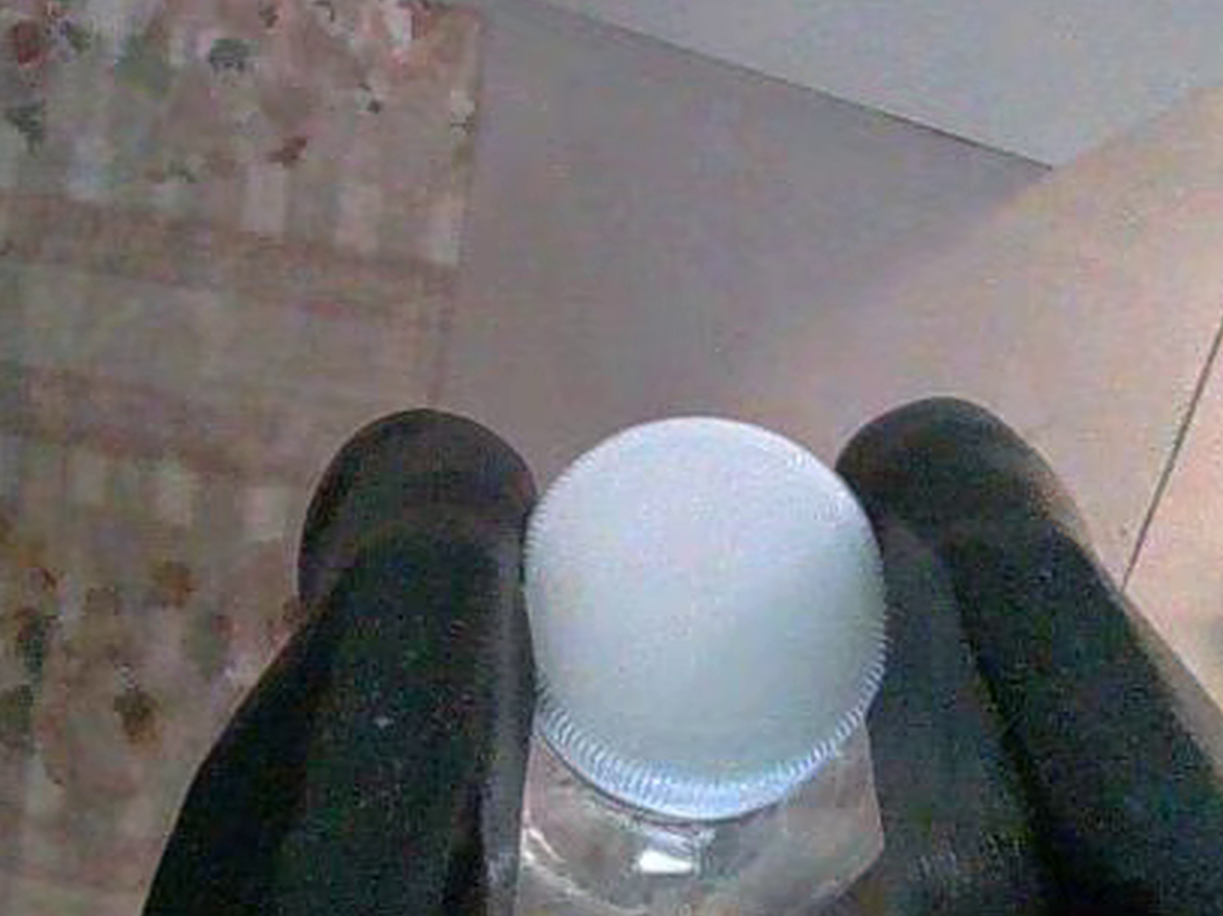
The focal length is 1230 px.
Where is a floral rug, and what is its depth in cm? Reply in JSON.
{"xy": [109, 226], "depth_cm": 67.7}
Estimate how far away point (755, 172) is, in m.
0.65
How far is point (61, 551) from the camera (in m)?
0.69
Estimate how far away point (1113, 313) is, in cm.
64.0
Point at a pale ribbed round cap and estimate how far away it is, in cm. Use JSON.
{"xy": [704, 566], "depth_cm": 8.4}
